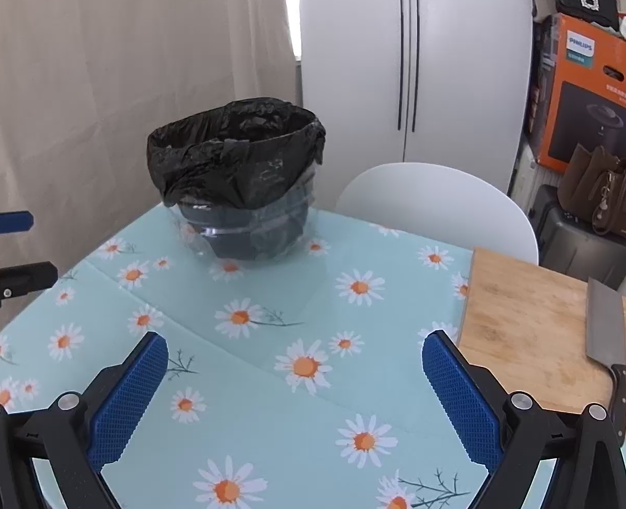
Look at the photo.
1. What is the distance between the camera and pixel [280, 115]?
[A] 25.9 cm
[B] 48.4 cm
[B]
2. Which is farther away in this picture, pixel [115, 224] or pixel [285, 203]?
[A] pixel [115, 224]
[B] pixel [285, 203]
[A]
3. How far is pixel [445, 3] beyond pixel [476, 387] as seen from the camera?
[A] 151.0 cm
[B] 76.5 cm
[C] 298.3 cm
[B]
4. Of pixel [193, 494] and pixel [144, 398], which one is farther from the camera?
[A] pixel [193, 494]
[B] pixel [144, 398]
[A]
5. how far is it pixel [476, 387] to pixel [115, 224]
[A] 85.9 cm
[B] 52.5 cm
[A]
